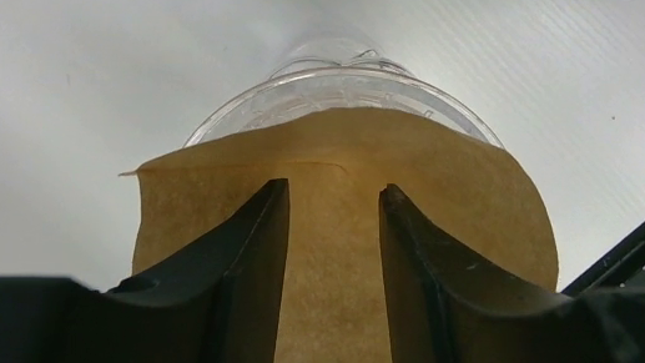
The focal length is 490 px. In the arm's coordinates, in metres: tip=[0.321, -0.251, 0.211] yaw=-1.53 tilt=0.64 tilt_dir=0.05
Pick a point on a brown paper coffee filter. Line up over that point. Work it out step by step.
Brown paper coffee filter: pixel (464, 186)
Spot straight below the gripper: (331, 188)
Error right in the image ≈ 0.035 m
Error up in the image ≈ 0.010 m
Image right, in the arm's axes = (cos(yaw), sin(yaw)) = (cos(-1.53), sin(-1.53)) = (0.041, -0.999)
Image up, in the arm's axes = (-sin(yaw), cos(yaw)) = (0.999, 0.041)
Move = error right * image right + error up * image up = 0.035 * (0.041, -0.999) + 0.010 * (0.999, 0.041) = (0.011, -0.035) m
New position = tip + move = (0.321, -0.251) + (0.011, -0.035) = (0.332, -0.286) m
Length of the move = sqrt(0.011^2 + (-0.035)^2) = 0.037 m
Lined up before moving (within 0.02 m)? 0.037 >= 0.02, so no
